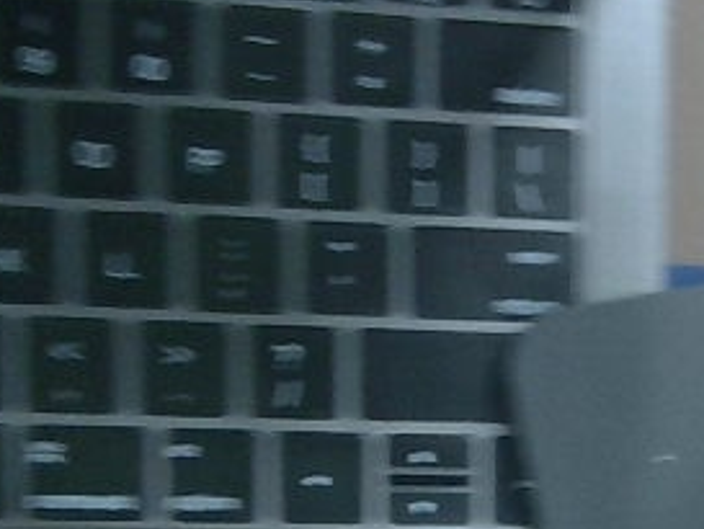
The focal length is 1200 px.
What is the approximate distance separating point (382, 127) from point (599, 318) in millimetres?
59

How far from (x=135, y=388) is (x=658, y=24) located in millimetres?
133

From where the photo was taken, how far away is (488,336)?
0.246 m

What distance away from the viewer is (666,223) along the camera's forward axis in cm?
25.2

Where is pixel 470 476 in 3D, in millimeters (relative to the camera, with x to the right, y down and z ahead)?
(24, 44, 245)

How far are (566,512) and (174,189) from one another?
0.338 feet

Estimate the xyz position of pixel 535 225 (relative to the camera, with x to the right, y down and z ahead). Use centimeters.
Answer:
(3.8, -0.8, 24.9)

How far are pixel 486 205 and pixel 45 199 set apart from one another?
8.7cm

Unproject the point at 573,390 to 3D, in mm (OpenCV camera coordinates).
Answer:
(46, 26, 245)

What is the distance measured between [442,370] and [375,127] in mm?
51

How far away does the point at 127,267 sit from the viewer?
9.67 inches

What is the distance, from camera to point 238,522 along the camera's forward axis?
0.244 m

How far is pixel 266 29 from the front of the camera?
250 millimetres

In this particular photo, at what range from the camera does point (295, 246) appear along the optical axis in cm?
24.6

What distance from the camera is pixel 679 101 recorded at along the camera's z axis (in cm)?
25.5

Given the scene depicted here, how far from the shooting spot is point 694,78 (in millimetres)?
256

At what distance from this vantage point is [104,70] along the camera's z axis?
24.9 centimetres

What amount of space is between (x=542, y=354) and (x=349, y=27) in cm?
7.7
